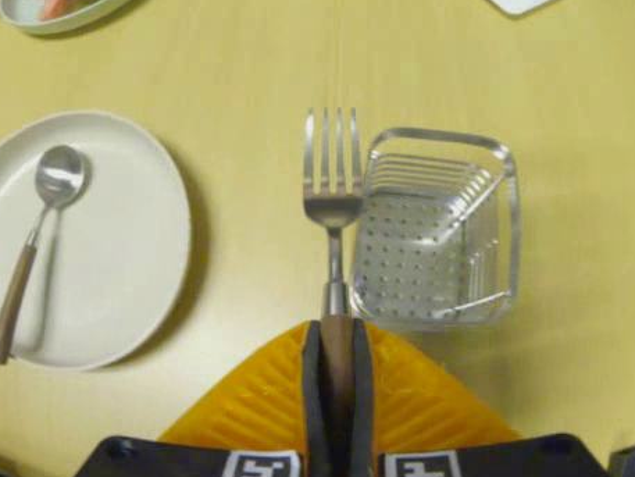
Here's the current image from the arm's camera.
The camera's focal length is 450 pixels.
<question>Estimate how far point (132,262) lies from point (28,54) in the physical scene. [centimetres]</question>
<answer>Approximately 30.0 centimetres</answer>
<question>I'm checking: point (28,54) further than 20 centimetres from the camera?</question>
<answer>Yes</answer>
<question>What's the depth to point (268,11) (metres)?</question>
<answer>Approximately 0.379 metres</answer>
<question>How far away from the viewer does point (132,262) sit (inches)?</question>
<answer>Approximately 12.2 inches</answer>
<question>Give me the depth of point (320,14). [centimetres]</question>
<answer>Approximately 37.5 centimetres</answer>
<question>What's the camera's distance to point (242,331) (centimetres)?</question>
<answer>Approximately 30.4 centimetres</answer>
